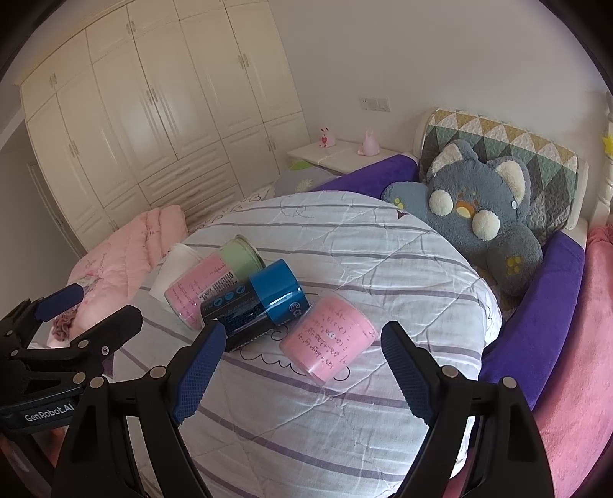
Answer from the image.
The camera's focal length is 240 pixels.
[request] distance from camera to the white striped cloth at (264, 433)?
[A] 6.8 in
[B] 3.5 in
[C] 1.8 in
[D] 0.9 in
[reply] A
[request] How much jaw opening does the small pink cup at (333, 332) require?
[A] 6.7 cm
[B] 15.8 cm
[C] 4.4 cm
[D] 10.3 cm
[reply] A
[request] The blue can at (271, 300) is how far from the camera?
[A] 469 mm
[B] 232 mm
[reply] B
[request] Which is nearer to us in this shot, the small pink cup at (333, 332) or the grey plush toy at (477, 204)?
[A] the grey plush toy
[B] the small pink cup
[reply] B
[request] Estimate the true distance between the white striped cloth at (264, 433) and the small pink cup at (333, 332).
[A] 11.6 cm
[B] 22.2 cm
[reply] A
